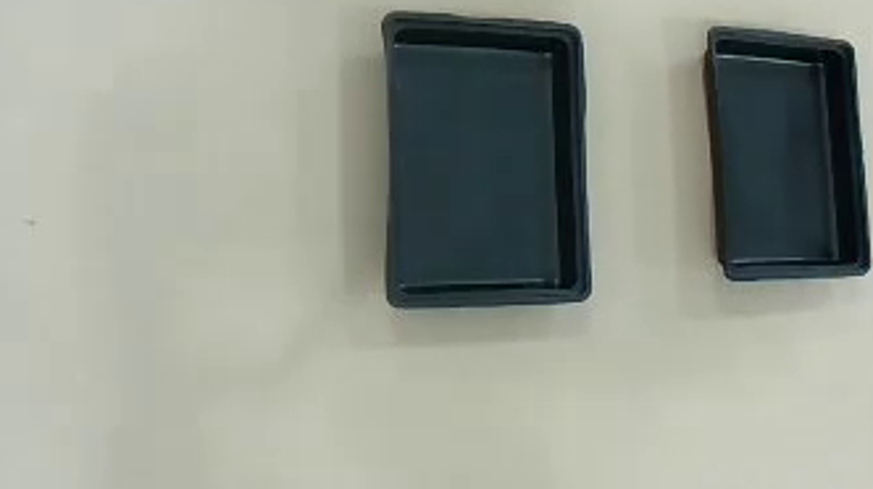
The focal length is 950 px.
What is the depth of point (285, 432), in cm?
58.6
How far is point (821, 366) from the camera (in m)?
0.74
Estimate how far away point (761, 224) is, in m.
0.72
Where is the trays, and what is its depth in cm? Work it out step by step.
Position in the image: (490, 159)
Edge pixels: (483, 20), (488, 307)
Span in pixels = √((488 − 483)² + (307 − 20)²) = 287 px
True span ≈ 19.0 cm
Depth = focal length × true span ÷ span in pixels = 950 × 19.0 ÷ 287 = 62.9 cm
